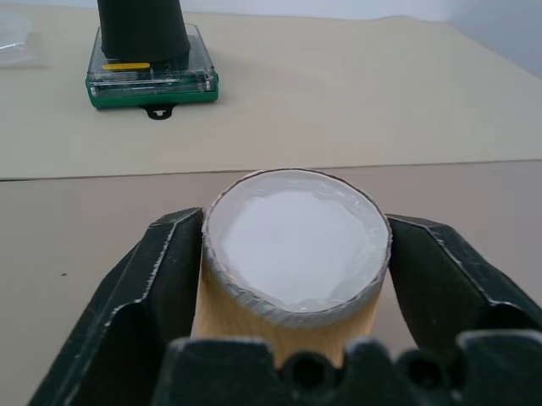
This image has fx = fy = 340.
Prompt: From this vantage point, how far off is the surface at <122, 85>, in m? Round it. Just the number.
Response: 0.27

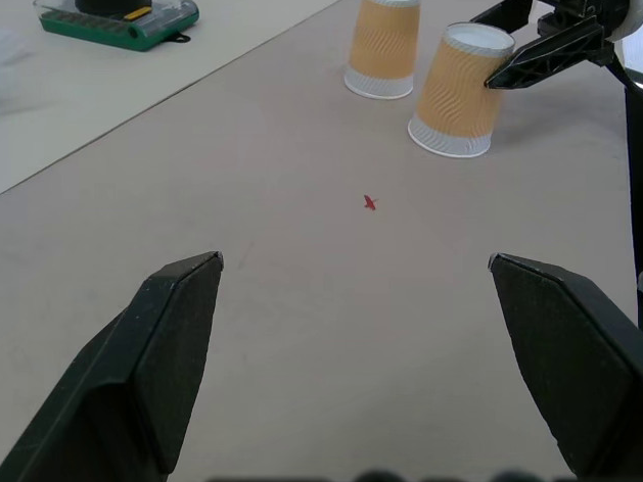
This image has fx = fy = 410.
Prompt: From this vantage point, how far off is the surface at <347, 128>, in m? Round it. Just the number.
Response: 0.35

